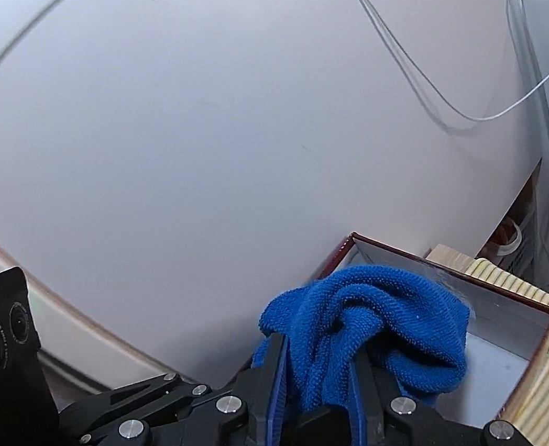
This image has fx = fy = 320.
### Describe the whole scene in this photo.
A black gripper at the bottom of the view is at a bunched-up blue cloth. Behind it is a pale surface with a dark reddish-brown edge, next to a large plain whitish-grey surface. A thin white cable hangs at the upper right, and some striped, light-coloured material is visible at the right.

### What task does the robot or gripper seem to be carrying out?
Picking up or placing a cloth

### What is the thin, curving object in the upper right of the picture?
It is a thin white cable or cord.

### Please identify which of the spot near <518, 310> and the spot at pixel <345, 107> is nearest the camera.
The spot near <518, 310>.

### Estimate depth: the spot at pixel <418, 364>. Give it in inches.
~3.9 in.

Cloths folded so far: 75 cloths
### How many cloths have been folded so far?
75 cloths have been folded so far.

